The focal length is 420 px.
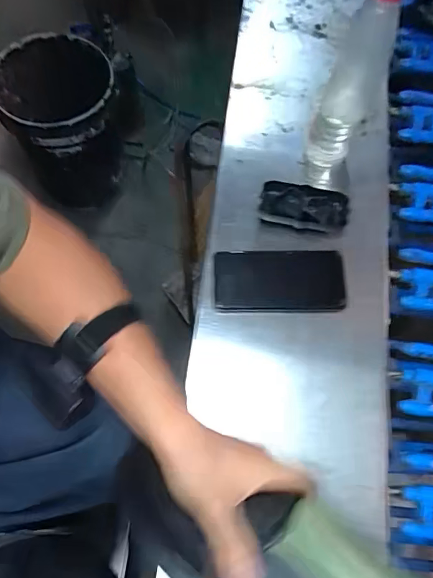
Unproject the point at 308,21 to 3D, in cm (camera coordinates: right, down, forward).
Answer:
(14.7, -41.9, 74.2)

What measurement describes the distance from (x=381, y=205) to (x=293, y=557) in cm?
49.7

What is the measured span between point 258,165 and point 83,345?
39.8 centimetres

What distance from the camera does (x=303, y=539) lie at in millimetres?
275

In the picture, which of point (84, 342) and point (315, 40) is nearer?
point (84, 342)

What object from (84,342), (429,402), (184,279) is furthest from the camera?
(184,279)

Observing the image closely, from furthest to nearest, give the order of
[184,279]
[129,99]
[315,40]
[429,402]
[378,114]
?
1. [129,99]
2. [184,279]
3. [315,40]
4. [378,114]
5. [429,402]

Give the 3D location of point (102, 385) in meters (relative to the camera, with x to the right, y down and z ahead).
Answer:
(-0.091, 0.078, 0.325)

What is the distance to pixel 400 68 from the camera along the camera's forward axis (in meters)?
0.791

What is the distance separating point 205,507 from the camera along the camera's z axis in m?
0.284

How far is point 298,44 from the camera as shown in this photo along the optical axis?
721mm

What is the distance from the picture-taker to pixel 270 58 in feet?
2.334

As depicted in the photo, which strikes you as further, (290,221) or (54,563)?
(290,221)

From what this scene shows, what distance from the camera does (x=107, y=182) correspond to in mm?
1406

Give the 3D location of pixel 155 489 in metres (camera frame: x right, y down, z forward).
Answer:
(-0.065, 0.215, 0.423)

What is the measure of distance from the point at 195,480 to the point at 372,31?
0.478 metres

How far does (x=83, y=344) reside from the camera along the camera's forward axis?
32.3cm

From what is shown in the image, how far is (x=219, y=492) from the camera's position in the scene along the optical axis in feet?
0.945

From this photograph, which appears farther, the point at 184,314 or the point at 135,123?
the point at 135,123

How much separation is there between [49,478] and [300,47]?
2.338 ft

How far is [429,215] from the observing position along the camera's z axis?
0.639 metres

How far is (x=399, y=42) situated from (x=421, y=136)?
7.23 inches

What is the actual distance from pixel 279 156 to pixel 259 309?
23.8cm
